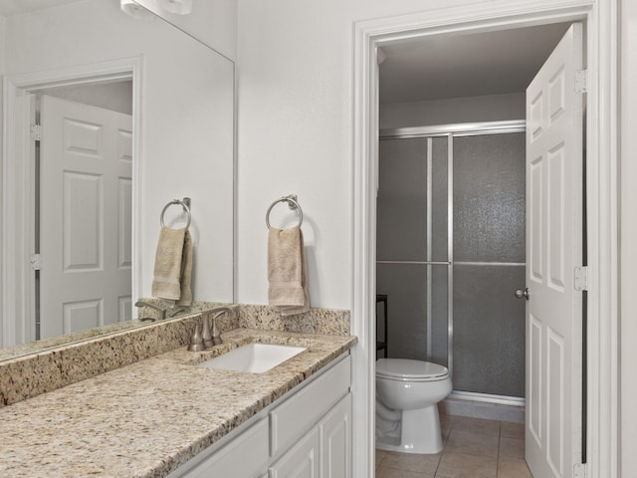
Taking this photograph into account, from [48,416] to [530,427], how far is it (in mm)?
2318

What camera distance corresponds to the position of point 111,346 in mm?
1454

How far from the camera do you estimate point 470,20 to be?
72.4 inches

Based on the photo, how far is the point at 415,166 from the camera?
3.59m

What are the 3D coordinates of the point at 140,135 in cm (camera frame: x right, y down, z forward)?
(-58, -34, 161)

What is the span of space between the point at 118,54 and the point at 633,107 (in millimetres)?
1630

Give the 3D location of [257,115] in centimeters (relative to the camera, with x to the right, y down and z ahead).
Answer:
(-26, -53, 212)

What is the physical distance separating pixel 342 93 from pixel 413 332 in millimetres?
2143

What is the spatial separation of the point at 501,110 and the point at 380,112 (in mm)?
1024

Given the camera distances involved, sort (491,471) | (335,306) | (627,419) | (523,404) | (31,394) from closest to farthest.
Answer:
1. (31,394)
2. (627,419)
3. (335,306)
4. (491,471)
5. (523,404)

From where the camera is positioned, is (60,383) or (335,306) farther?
(335,306)

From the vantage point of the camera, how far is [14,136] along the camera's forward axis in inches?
47.6

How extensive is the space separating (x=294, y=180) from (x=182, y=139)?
1.56ft

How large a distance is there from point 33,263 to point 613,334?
5.93ft

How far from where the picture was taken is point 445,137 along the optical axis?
351 cm

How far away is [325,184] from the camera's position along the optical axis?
6.58 ft

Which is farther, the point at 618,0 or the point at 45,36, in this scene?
the point at 618,0

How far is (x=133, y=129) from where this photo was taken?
1.58m

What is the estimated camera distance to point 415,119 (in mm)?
4316

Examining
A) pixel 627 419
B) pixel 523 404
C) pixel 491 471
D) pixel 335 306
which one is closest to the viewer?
pixel 627 419

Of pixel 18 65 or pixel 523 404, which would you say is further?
pixel 523 404

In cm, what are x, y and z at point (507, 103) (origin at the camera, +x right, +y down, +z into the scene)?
(155, -111, 403)

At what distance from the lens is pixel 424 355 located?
357cm
